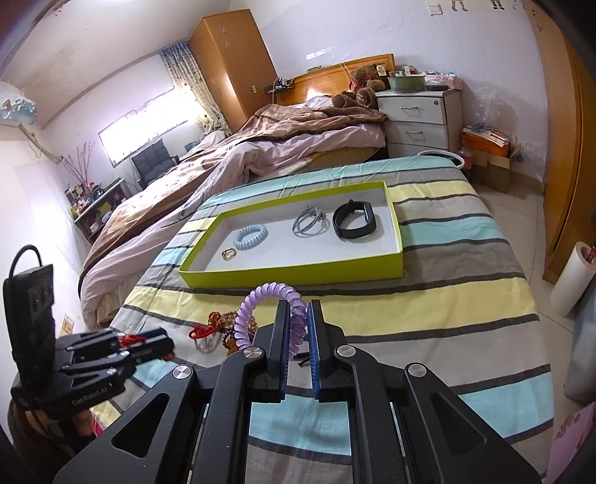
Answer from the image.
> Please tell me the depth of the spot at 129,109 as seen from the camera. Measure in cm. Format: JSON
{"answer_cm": 187.4}
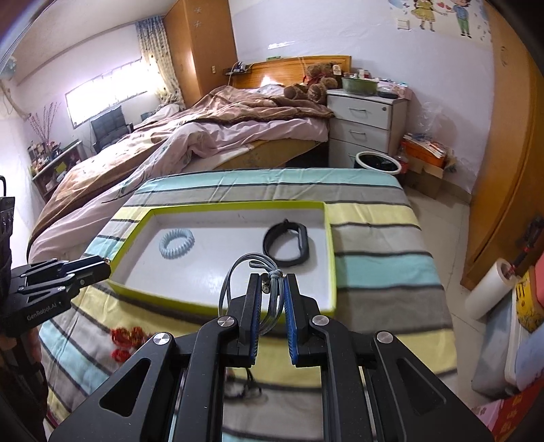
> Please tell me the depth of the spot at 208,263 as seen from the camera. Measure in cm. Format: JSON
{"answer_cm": 24.9}
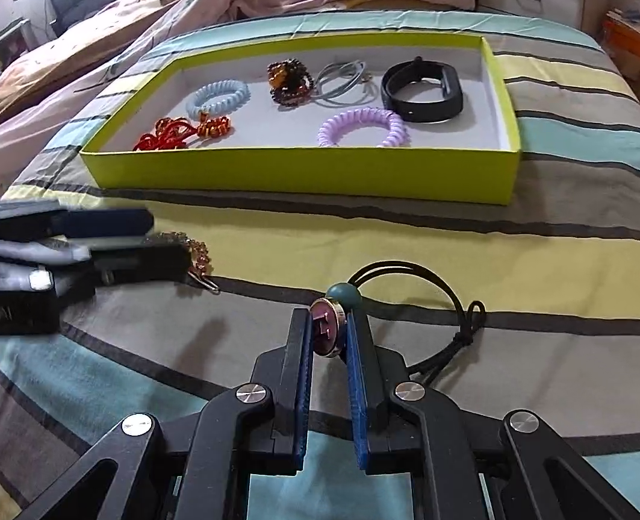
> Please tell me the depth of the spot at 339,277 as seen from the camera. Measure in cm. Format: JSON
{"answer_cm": 16.4}
